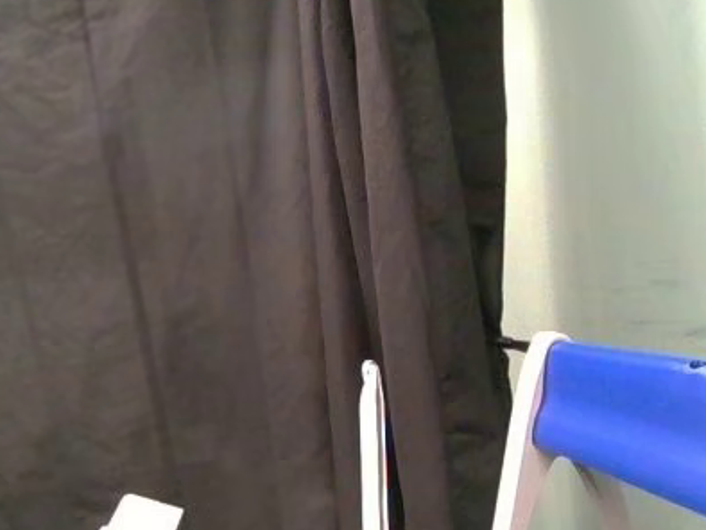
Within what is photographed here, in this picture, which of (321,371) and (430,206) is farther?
(321,371)

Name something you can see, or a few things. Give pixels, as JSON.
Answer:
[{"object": "thermometer", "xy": [370, 480]}]

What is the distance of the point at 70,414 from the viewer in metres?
1.116

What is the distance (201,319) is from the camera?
3.690 ft

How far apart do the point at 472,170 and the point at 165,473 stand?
690 mm

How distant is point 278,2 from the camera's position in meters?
1.146

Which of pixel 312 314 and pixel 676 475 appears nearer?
pixel 676 475

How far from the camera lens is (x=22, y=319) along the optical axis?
111.9 centimetres

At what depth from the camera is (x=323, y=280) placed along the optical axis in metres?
1.001

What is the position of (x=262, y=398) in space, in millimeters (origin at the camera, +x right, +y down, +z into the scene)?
(-145, 214, 1112)

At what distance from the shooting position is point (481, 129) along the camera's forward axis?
1133 mm

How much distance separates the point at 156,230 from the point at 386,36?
0.485 meters

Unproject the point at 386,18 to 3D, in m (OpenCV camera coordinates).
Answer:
(0.039, -0.295, 0.879)

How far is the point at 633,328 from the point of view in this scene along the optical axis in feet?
3.328

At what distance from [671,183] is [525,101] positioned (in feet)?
1.290

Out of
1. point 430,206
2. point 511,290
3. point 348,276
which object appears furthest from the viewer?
point 511,290

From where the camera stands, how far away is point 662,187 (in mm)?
930

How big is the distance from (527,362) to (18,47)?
1.010m
